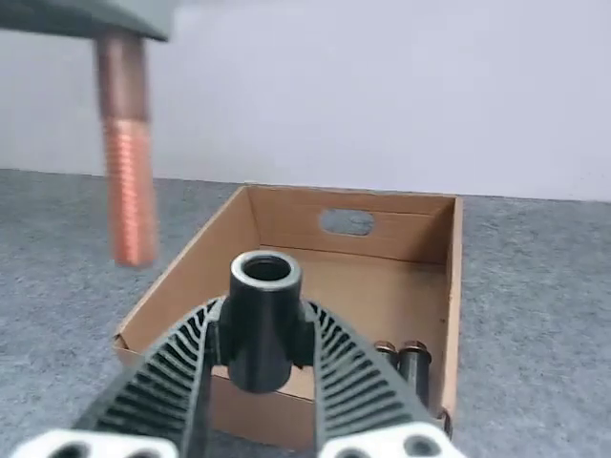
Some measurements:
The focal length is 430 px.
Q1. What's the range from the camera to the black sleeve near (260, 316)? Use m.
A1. 0.112 m

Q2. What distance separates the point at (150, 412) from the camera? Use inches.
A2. 3.3 in

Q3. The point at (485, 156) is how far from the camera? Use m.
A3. 0.437 m

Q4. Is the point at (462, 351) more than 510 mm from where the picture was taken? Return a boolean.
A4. False

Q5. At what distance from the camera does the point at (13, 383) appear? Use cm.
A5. 32.2 cm

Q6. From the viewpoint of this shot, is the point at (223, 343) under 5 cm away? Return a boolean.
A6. False

